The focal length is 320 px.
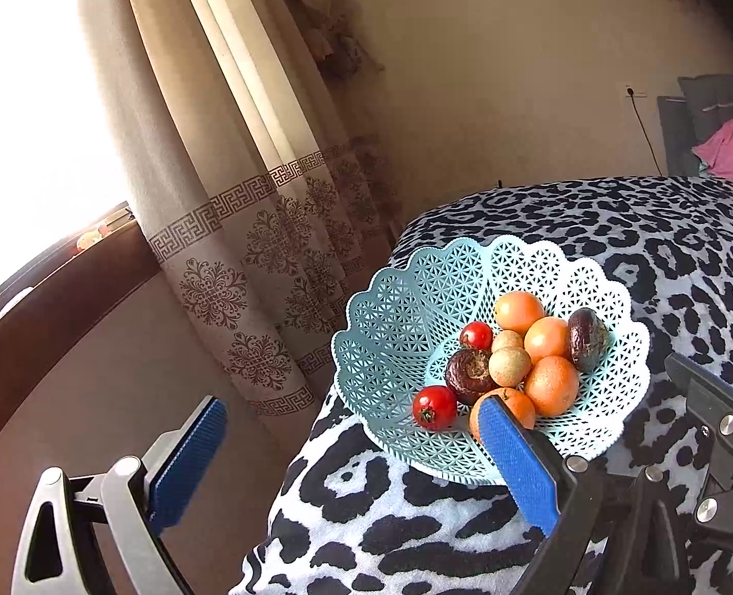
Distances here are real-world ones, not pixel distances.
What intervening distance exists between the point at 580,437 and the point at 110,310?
60.5cm

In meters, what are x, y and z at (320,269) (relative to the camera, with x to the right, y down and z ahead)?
(-0.120, -0.076, 0.828)

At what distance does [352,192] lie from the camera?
1.254 meters

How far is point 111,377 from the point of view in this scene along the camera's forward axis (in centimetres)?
37.5

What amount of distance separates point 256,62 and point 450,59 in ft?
3.330

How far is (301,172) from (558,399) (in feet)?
2.840

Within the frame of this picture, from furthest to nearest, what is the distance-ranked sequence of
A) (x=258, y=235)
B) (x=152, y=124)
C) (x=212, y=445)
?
(x=258, y=235) → (x=152, y=124) → (x=212, y=445)

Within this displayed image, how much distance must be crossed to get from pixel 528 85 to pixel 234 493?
1930 mm

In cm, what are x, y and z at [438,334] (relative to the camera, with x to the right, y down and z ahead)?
(6.0, 3.1, 25.9)

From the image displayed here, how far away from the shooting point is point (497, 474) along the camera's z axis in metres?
0.124

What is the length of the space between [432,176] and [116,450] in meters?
1.701

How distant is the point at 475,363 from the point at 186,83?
66.9cm

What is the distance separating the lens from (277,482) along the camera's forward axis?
2.120 ft

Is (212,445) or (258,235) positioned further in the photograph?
(258,235)

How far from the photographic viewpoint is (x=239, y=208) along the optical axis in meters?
0.555

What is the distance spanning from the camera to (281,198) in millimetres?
721

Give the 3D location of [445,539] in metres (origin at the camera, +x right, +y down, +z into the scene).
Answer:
(0.042, 0.120, 0.120)

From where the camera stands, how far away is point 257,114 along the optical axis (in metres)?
0.648

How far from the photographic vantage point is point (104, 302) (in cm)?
38.5

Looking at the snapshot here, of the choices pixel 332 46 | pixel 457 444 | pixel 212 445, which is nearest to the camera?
pixel 212 445

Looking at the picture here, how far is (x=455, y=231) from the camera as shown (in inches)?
16.33

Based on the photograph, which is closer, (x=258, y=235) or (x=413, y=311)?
(x=413, y=311)

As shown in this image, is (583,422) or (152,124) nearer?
(583,422)
